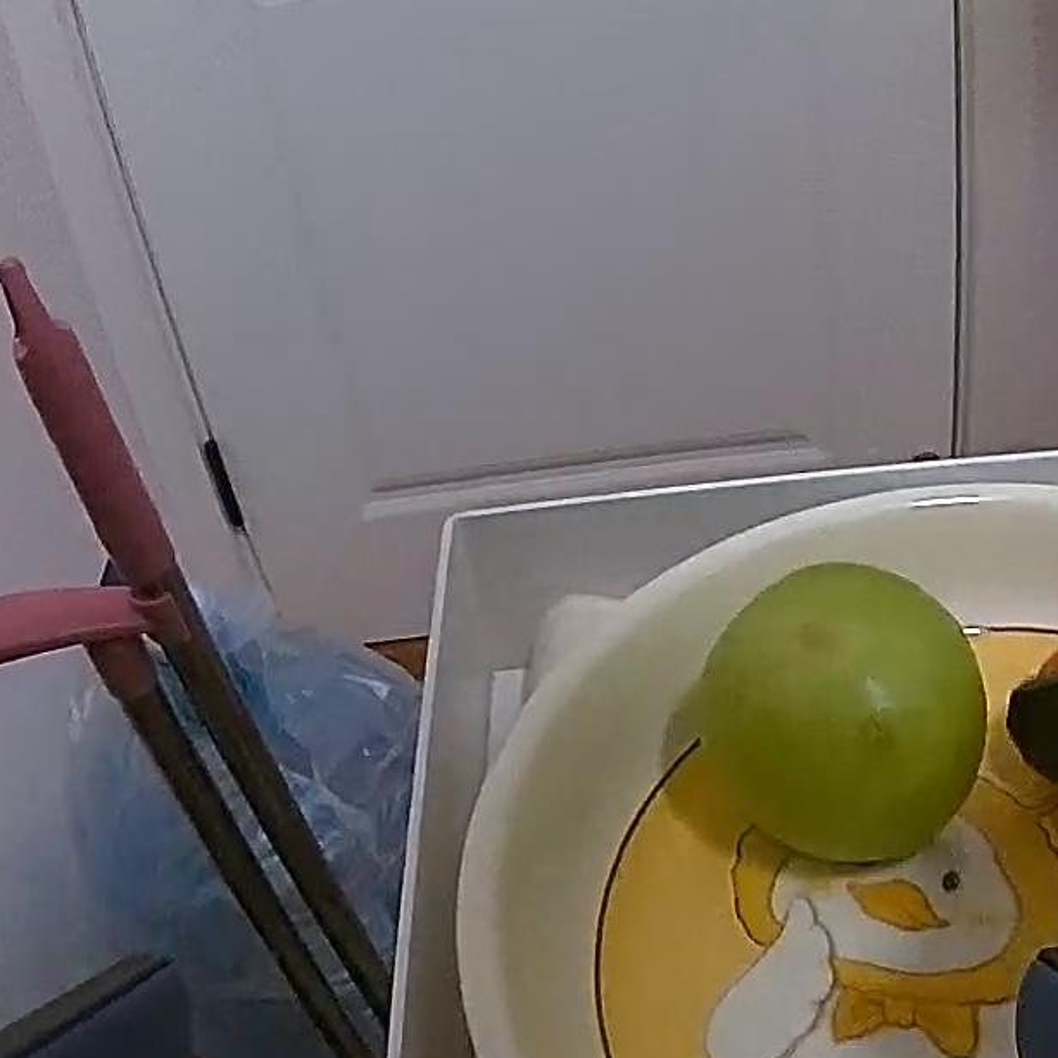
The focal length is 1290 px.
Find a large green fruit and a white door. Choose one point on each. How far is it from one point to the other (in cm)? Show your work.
Large green fruit: at (834, 734), depth ≈ 21.0 cm
White door: at (549, 47), depth ≈ 100.4 cm
Offset in the image plane ≈ 54.8 cm
Depth offset = 100.4 − 21.0 = 79.4 cm
Straight-line distance = √(offset in the image plane² + depth offset²) = √(54.8² + 79.4²) = 96.5 cm
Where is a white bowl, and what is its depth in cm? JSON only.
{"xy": [549, 786], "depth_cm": 22.7}
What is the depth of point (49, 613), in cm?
40.4
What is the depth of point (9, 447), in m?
0.960
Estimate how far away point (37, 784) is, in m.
0.956
